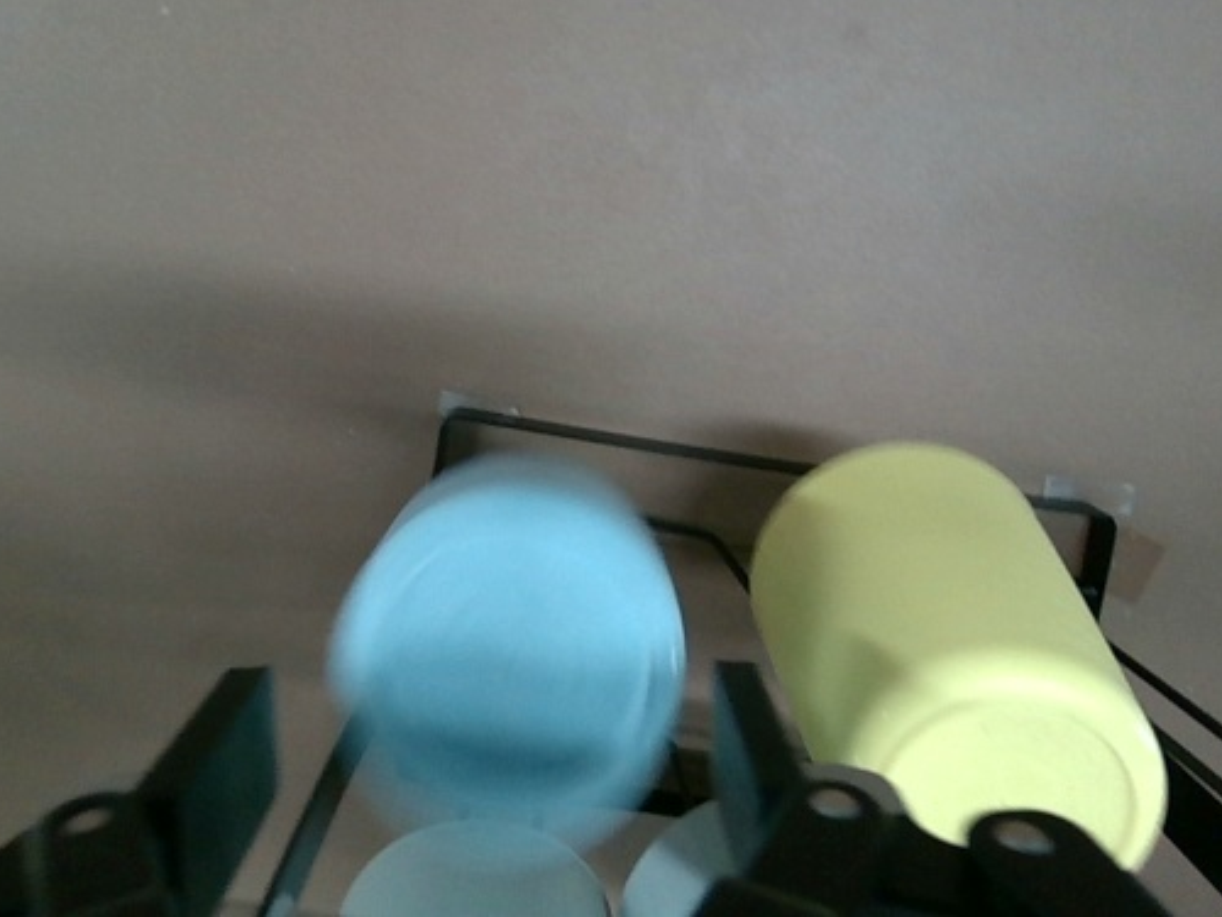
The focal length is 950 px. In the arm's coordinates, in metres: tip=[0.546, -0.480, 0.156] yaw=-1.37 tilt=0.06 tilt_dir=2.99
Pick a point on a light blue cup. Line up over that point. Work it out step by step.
Light blue cup: pixel (507, 646)
Going straight down, the gripper lands at: (506, 634)
Gap right in the image ≈ 0.000 m
Gap up in the image ≈ -0.002 m
Image right, in the arm's axes = (cos(yaw), sin(yaw)) = (cos(-1.37), sin(-1.37)) = (0.199, -0.980)
Image up, in the arm's axes = (-sin(yaw), cos(yaw)) = (0.980, 0.199)
Move = gap right × image right + gap up × image up = 0.000 × (0.199, -0.980) + (-0.002) × (0.980, 0.199) = (-0.002, 0.000) m
Goal = tip + move = (0.546, -0.480) + (-0.002, 0.000) = (0.544, -0.480) m
Length of the move = √((-0.002)² + 0.000²) = 0.002 m
Lined up already (within 0.02 m)? 0.002 < 0.02, so yes
